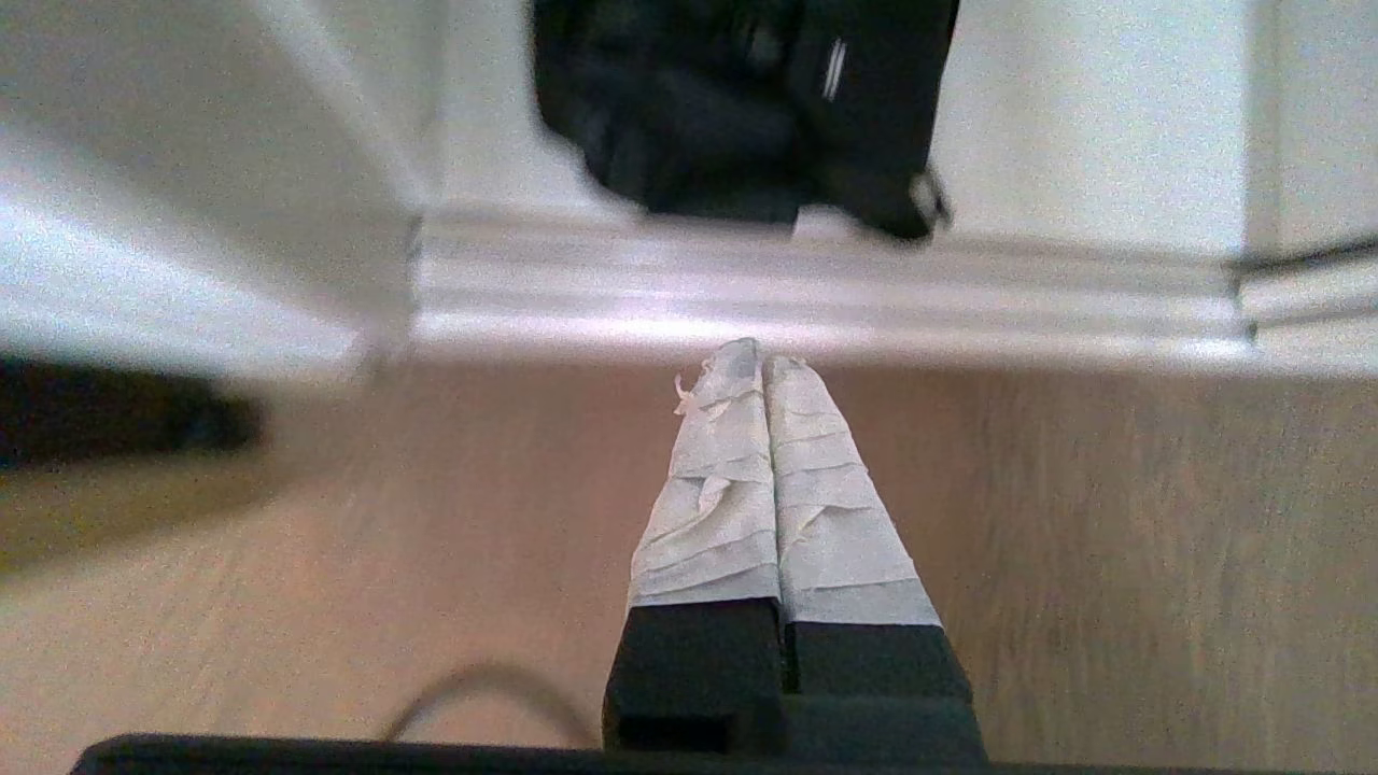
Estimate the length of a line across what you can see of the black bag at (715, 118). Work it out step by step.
Actual size ≈ 31.9 cm
Endpoints: (543, 118), (933, 118)
Apparent size = 933 − 543 = 390 px
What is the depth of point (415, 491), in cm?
59.9
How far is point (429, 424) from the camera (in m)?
0.604
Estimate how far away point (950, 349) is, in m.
0.622
